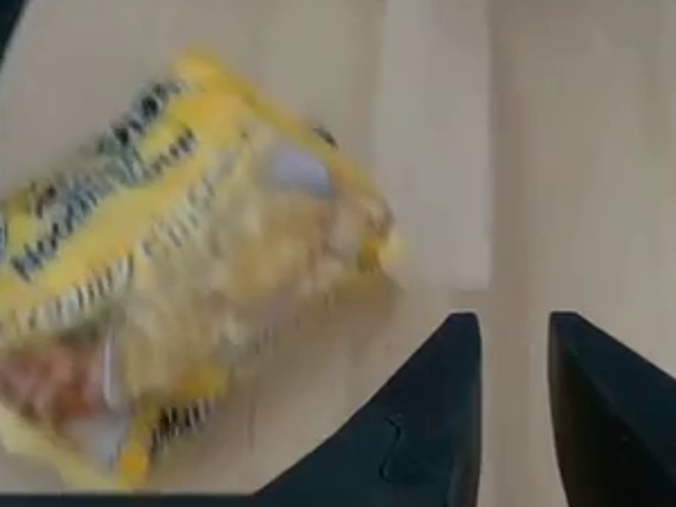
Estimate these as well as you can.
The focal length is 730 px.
Checking: how far is pixel (458, 138) from the yellow packet at (143, 264), in millimetres? A rough figure will do.
126 millimetres
How much distance separates the camera from the yellow packet at (143, 264), in millimetres? A rough figure will do.
225 millimetres
Which is the more distant of pixel (458, 138) and pixel (625, 438)?
pixel (458, 138)
